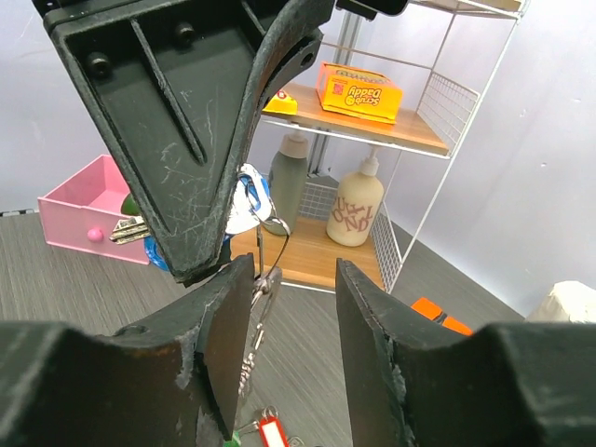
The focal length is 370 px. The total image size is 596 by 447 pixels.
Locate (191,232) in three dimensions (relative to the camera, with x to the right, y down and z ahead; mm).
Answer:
(-33, 3, 113)

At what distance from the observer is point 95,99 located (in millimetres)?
108

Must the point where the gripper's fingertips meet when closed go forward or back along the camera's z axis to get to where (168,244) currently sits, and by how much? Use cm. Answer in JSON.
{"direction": "back", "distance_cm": 3.9}

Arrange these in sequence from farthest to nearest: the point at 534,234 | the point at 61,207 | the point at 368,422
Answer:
the point at 534,234 > the point at 61,207 > the point at 368,422

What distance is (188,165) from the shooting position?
118mm

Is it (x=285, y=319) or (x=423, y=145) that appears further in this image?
(x=285, y=319)

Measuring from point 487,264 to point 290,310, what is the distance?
0.40m

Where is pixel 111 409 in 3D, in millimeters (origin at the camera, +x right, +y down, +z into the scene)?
(-24, 23, 45)

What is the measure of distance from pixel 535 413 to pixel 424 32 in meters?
0.80

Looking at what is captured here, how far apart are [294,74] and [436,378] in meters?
0.15

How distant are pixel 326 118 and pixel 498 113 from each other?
1.176ft

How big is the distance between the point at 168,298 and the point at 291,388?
0.648 feet

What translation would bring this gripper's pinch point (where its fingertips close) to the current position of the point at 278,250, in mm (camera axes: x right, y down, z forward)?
(-31, 28, 451)

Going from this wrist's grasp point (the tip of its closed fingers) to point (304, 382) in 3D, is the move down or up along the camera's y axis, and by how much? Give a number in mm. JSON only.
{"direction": "down", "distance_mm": 165}

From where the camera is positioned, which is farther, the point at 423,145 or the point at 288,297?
the point at 288,297

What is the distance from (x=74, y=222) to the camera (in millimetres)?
490

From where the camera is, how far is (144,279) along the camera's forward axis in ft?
1.63

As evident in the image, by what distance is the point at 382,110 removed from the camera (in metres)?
0.49

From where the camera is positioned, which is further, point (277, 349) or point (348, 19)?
point (348, 19)

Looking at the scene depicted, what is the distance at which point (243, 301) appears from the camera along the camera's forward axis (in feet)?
0.41

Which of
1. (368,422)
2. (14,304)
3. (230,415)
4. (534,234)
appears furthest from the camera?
(534,234)

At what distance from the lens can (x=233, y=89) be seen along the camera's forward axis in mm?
126

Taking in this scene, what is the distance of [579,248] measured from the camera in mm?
557

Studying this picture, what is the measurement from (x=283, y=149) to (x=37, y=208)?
17.20 inches

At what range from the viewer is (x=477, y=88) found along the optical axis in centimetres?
63.5

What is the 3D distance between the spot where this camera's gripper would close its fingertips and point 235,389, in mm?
53

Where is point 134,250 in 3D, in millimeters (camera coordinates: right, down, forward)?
(-232, 38, 511)
